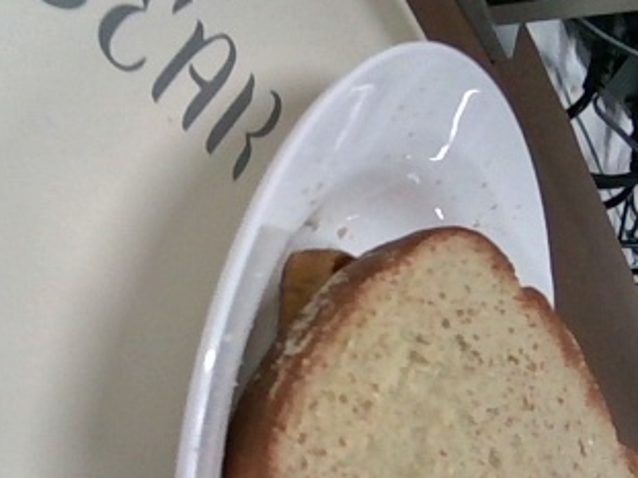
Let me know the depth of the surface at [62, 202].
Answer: ~15.9 cm.
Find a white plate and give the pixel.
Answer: [390, 138]
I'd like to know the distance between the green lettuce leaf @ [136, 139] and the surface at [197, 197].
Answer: Green lettuce leaf not visible.
